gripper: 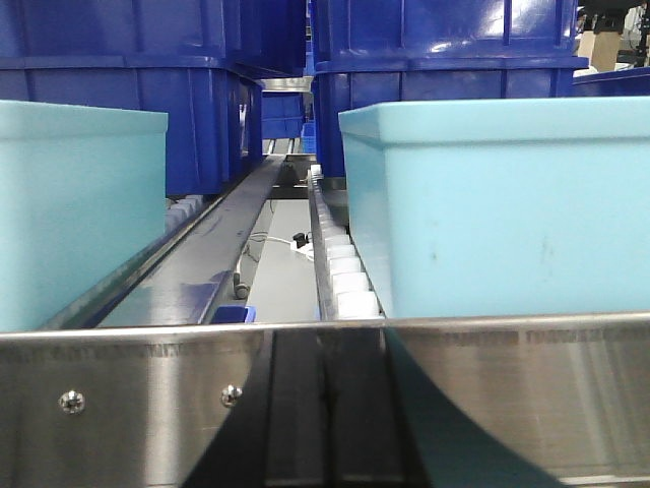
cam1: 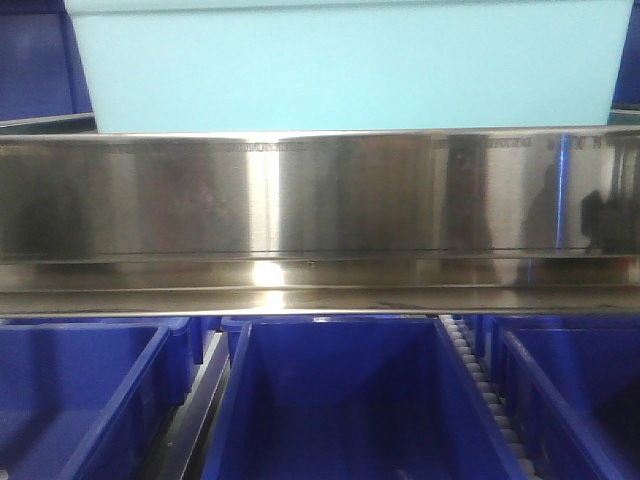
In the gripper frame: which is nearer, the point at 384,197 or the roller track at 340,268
the point at 384,197
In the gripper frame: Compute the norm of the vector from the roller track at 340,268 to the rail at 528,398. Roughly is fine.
around 175 mm
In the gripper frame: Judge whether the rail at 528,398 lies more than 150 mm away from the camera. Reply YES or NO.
YES
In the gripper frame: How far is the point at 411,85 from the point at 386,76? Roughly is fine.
around 35 mm
